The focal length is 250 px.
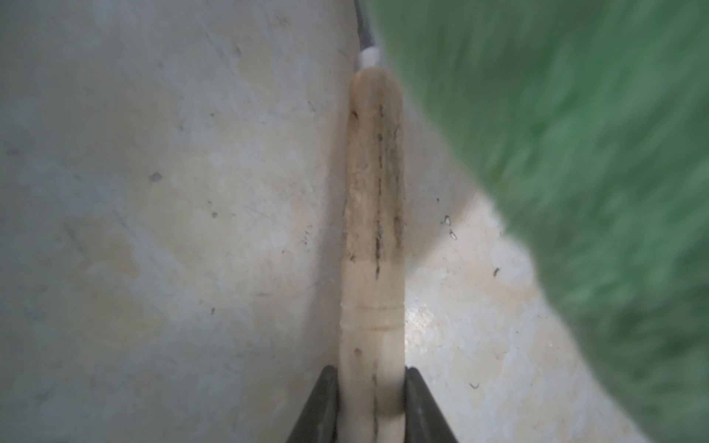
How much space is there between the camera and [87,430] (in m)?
0.072

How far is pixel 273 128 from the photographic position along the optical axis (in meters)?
0.093

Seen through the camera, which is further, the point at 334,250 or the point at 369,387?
the point at 334,250

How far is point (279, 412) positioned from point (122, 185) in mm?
88

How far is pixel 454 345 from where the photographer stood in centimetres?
11.4

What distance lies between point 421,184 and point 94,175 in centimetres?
11.5

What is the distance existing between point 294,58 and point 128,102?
5.7cm

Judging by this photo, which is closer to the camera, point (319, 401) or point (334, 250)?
point (319, 401)

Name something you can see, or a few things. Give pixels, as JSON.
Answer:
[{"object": "plain sickle", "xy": [373, 230]}]

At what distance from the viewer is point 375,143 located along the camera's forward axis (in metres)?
0.083

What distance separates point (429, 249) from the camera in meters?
0.112

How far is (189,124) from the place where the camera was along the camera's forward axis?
0.084m

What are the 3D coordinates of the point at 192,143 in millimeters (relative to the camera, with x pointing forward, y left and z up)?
(84, 58, 29)

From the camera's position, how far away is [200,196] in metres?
0.084

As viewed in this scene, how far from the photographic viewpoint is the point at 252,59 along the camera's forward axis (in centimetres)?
9.2

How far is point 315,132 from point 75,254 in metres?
0.083

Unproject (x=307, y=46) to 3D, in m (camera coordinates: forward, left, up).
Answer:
(0.099, 0.022, 0.070)
